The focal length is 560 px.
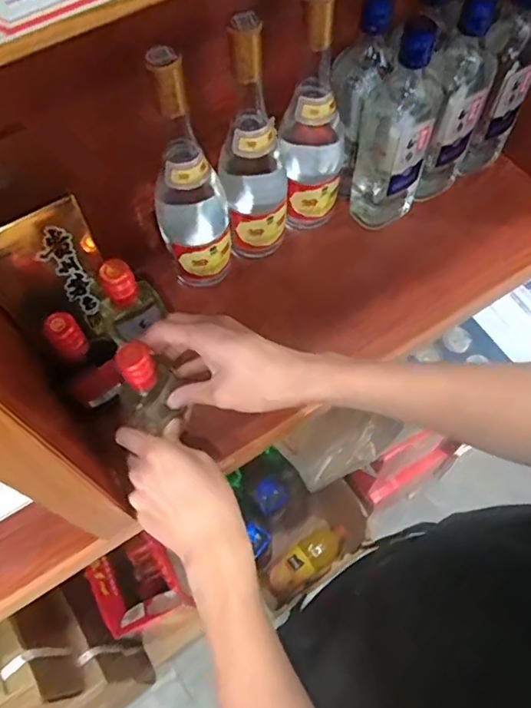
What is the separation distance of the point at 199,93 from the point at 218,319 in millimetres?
215

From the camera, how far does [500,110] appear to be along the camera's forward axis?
64.6 centimetres

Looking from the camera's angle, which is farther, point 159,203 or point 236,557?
point 159,203

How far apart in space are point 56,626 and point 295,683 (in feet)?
2.32

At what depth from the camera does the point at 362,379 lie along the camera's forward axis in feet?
1.44

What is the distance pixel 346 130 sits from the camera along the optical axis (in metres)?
0.63

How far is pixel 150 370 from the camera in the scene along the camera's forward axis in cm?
45.7

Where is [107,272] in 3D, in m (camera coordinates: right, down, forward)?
(-0.133, -0.069, 0.475)

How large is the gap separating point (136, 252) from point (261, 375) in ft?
0.88

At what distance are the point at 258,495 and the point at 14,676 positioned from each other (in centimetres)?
61.9

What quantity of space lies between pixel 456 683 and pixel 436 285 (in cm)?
49.6

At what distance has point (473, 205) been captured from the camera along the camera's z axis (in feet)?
2.26

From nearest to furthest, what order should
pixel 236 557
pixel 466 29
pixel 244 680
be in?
pixel 244 680, pixel 236 557, pixel 466 29

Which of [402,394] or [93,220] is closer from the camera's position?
[402,394]

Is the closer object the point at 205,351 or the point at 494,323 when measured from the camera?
the point at 205,351

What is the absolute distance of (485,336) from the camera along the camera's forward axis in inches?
40.10

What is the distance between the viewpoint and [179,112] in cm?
46.8

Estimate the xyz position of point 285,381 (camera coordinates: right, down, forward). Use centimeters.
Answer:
(1.6, 2.2, 44.8)

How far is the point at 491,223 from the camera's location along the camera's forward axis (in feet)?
2.24

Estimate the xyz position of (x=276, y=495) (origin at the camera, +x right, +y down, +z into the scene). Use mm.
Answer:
(25, 324, 1292)

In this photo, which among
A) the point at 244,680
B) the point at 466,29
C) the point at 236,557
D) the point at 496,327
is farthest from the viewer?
the point at 496,327

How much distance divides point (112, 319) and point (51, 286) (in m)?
0.06

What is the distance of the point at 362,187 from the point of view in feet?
2.19
